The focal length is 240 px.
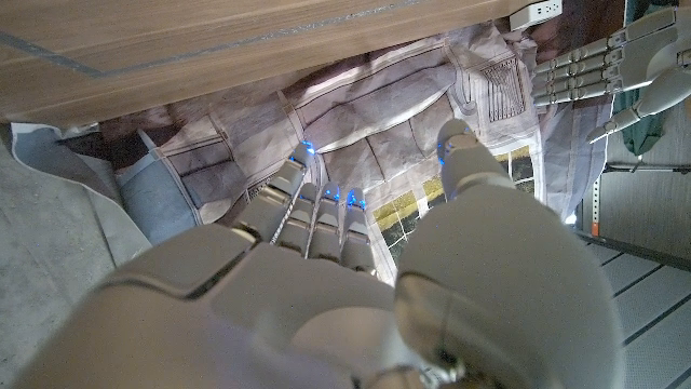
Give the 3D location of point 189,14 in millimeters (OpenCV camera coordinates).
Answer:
(-200, -218, 300)

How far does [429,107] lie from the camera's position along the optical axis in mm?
838

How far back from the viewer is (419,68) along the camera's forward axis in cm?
80.1

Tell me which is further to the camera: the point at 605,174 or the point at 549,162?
the point at 605,174

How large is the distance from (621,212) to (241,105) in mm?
2553

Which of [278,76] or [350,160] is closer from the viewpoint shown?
[278,76]

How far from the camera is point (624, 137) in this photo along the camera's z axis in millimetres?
1562

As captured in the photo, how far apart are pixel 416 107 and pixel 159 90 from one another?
0.706 metres

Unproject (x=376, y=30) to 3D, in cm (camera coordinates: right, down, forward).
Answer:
(6.3, -37.7, 56.9)

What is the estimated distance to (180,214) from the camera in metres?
0.657

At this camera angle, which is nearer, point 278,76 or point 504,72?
point 278,76

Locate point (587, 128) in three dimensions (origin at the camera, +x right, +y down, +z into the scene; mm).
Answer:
(926, -268, 931)

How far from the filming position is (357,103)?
776 millimetres

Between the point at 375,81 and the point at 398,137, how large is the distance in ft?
0.604

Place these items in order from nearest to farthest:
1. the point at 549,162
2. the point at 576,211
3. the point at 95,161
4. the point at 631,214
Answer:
the point at 95,161 → the point at 549,162 → the point at 631,214 → the point at 576,211

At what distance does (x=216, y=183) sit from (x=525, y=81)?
3.502 ft

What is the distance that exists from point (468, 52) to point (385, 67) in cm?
30.1

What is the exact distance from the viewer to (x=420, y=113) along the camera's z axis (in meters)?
0.838

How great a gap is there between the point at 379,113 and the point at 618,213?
215.1cm

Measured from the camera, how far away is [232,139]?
642mm

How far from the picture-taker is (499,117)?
874mm

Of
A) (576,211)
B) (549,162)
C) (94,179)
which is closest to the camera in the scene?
(94,179)

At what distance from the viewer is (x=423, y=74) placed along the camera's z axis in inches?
31.70
